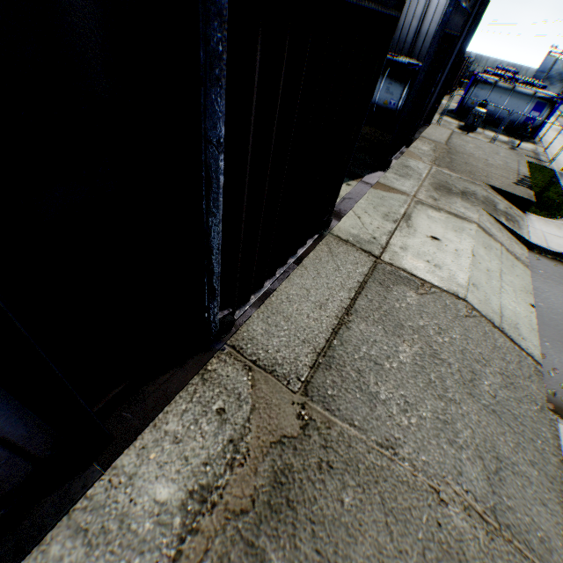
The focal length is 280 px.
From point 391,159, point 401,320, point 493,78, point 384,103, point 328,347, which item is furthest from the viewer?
point 493,78

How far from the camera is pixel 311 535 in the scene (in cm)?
328

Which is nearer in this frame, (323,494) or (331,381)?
(323,494)

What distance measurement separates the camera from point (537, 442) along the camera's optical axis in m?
4.95

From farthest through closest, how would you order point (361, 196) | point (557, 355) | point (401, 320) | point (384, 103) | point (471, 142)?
1. point (471, 142)
2. point (384, 103)
3. point (361, 196)
4. point (557, 355)
5. point (401, 320)

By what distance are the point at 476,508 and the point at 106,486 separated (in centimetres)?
479

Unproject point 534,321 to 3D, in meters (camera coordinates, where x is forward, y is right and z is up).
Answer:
(7.68, 6.90, -1.09)

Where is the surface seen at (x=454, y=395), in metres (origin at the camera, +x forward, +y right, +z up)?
(4.89, 3.00, -1.98)

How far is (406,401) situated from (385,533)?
71.9 inches

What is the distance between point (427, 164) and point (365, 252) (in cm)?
873

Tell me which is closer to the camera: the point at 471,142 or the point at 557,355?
the point at 557,355

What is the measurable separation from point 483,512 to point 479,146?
1973cm

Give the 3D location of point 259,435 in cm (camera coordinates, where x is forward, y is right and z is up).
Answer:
(391, -31, -214)

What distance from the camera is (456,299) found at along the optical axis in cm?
668

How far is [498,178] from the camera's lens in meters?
13.5

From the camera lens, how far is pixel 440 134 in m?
17.5

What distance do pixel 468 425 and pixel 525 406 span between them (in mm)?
1740

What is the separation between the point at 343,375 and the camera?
479cm

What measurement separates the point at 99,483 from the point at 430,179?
13.7 metres

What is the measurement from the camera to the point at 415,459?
4.05 meters

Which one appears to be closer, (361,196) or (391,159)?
(361,196)

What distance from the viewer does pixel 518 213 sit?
12008 mm

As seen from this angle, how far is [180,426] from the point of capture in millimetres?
3824
